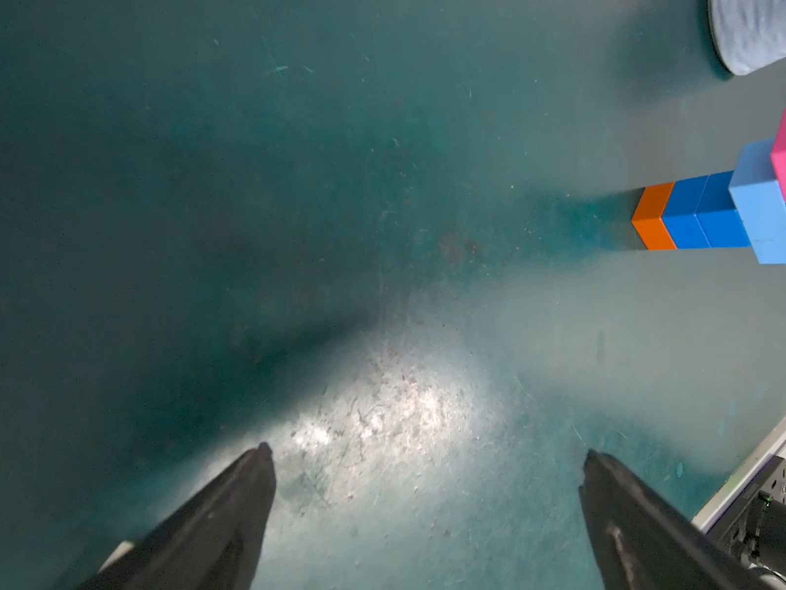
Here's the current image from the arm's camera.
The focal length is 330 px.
<question>Tell me the distance from the viewpoint to the pale blue mug. (Unit: cm) Format: JSON</question>
<answer>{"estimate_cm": 24.8}</answer>
<question>Work out how long the light blue block is. (Unit: cm) Format: JSON</question>
<answer>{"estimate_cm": 6.6}</answer>
<question>What's the z-distance of the light blue block from the camera (cm)? Format: JSON</question>
<answer>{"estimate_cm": 17.5}</answer>
